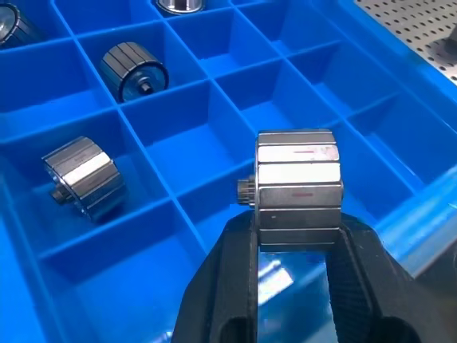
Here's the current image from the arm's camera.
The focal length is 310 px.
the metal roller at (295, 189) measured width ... 3.1 cm
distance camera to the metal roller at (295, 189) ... 8.4 cm
